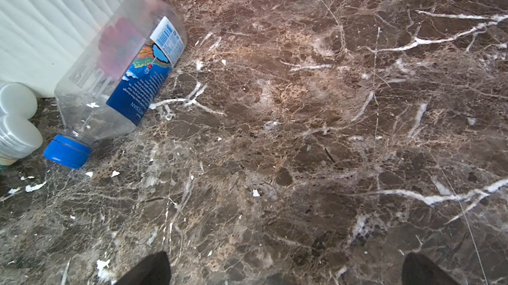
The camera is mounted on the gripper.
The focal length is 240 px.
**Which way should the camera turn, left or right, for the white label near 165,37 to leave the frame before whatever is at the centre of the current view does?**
right

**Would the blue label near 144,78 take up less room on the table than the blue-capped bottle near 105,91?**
yes

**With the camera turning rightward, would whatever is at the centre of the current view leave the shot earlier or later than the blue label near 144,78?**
later

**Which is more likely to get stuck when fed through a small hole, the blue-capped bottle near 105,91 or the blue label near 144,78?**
the blue-capped bottle

